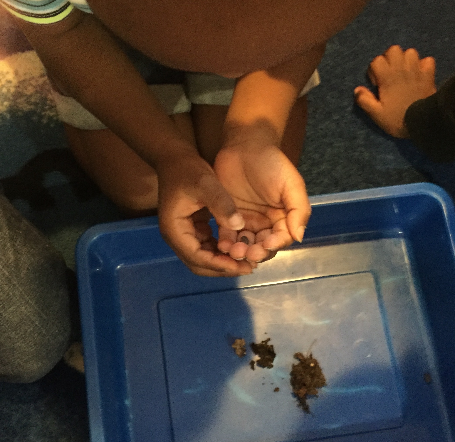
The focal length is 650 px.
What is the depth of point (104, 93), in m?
0.548
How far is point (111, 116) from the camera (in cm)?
55.2
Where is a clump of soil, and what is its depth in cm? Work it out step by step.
Location: (306, 378)
Edge pixels: (306, 356), (306, 412)
Size in pixels = 412 − 356 = 56 px
True size ≈ 5.5 cm
Distance from the camera = focal length × true size / size in pixels = 650 × 5.5 / 56 = 63.8 cm
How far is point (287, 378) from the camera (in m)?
0.645
